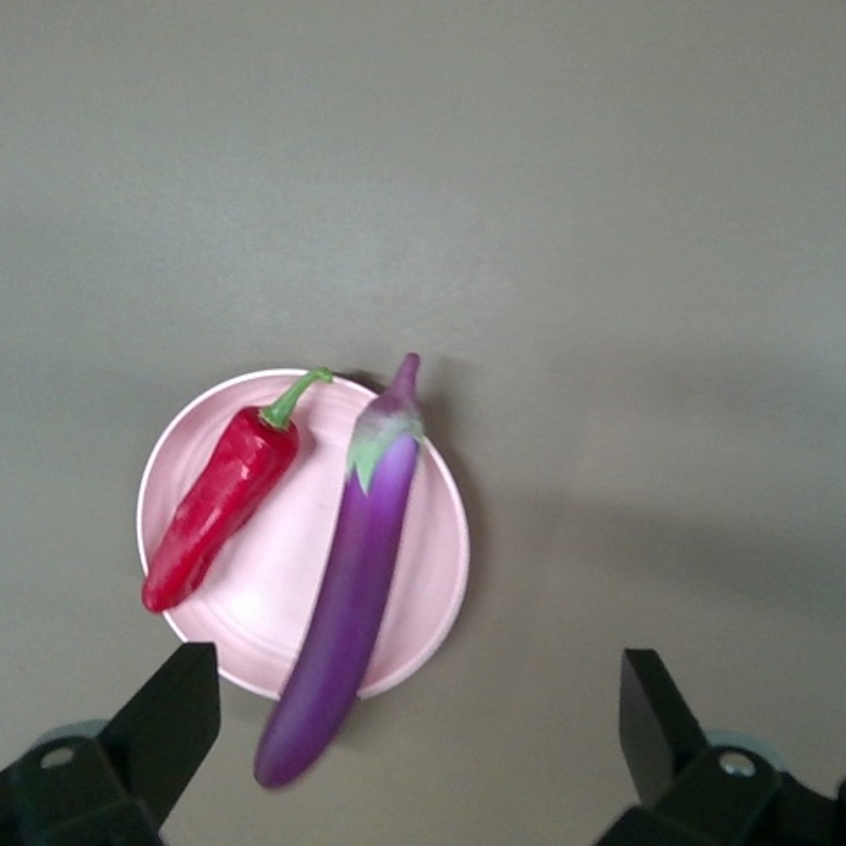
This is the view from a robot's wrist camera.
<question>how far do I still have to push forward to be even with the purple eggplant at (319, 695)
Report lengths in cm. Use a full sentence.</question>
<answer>The forward distance from the fingertips along the approach axis to the purple eggplant is 18.1 cm.</answer>
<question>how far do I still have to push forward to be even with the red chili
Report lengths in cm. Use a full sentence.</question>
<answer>The forward distance from the fingertips along the approach axis to the red chili is 20.3 cm.</answer>
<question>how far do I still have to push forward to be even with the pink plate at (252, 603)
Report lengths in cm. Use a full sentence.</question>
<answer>The forward distance from the fingertips along the approach axis to the pink plate is 25.0 cm.</answer>
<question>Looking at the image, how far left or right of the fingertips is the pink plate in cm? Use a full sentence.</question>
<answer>The left/right displacement of the pink plate relative to the tool tip is 12.0 cm left.</answer>
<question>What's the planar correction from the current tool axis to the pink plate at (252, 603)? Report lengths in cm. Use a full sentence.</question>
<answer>Aligning the claw with the pink plate at (252, 603) in gripper coordinates takes 12.0 cm left and 6.6 cm down.</answer>
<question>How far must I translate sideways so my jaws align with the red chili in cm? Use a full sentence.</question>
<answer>I need to move sideways to line up with the red chili, and the move is 10.1 cm left.</answer>
